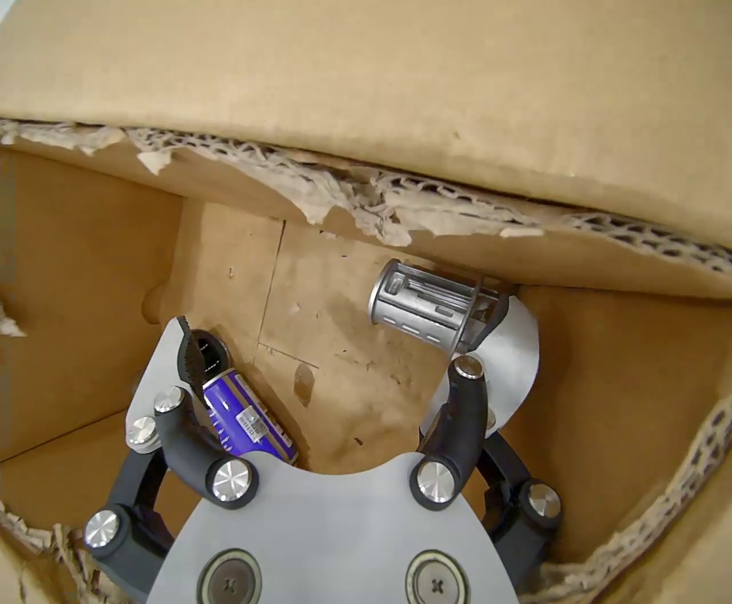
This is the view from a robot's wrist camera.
Q: Along the viewing direction, how far away is pixel <365, 269> in inches? No need to be exact.
A: I'd estimate 8 inches.
Q: How long would a straight line from the silver cylinder @ <420, 309> to the purple can @ <253, 415> be in inches? No need to be exact.
A: Around 6 inches.
Q: Tell me the distance from the viewpoint to the silver cylinder @ <420, 309>. (Unit: inches) No need to be exact.
A: Approximately 6 inches.
Q: Quick one: depth of pixel <180, 413> in inches? No need to be exact.
A: The depth is 3 inches.
Q: Does the gap between the lens and the purple can @ <253, 415> exceed 4.8 inches?
A: Yes
Q: Depth comparison between pixel <559, 302> and pixel <136, 219>: which is farther?
A: The more distant is pixel <136, 219>.
Q: Camera distance of pixel <364, 279> in inches? No need to be exact.
A: About 8 inches.
